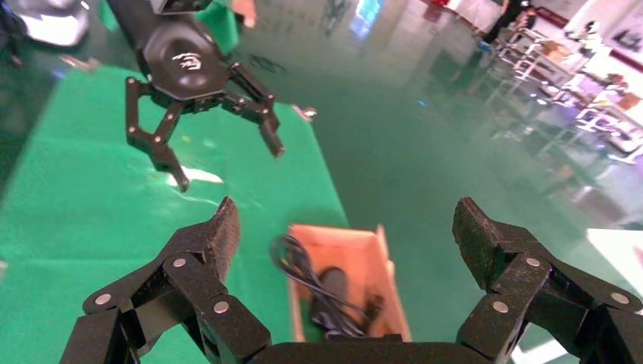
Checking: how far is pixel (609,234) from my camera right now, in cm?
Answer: 127.7 cm
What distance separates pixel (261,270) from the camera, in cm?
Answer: 56.5 cm
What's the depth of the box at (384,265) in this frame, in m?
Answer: 0.631 m
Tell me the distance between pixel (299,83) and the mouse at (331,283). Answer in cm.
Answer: 217.0 cm
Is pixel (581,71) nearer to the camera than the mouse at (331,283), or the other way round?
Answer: the mouse at (331,283)
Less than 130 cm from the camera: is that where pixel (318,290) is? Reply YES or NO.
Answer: YES
